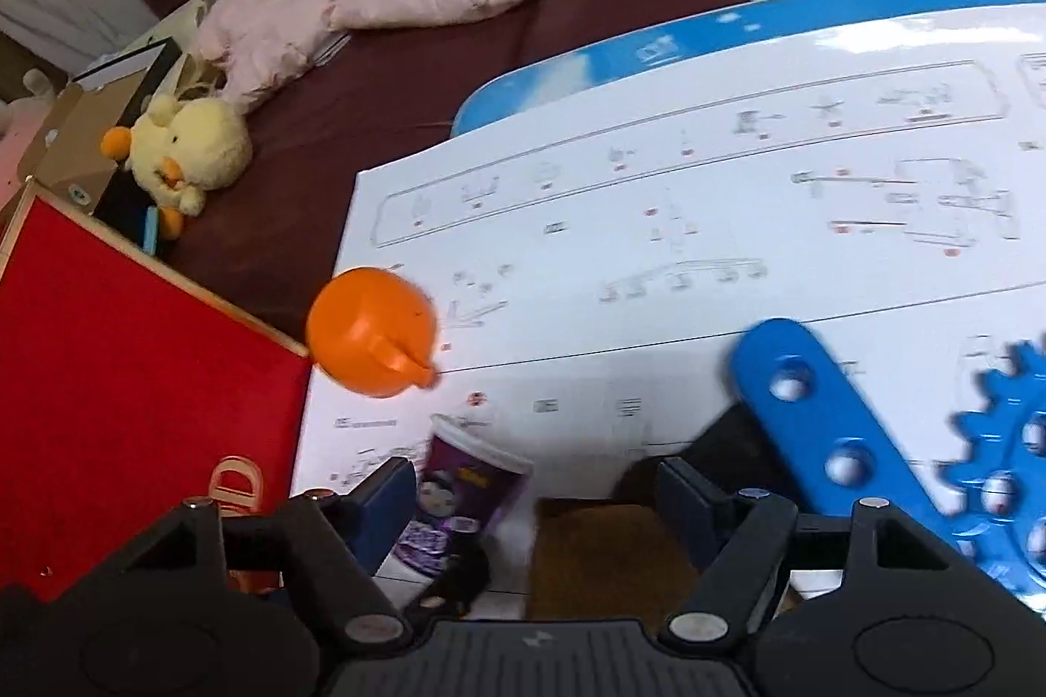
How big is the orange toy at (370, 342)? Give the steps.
Actual size: about 6.8 cm
Edge pixels: (370, 396), (372, 268)
Size in pixels = sqrt((372 - 370)^2 + (396 - 268)^2) = 128 px
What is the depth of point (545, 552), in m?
0.201
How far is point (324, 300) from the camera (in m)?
0.278
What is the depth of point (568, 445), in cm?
23.9
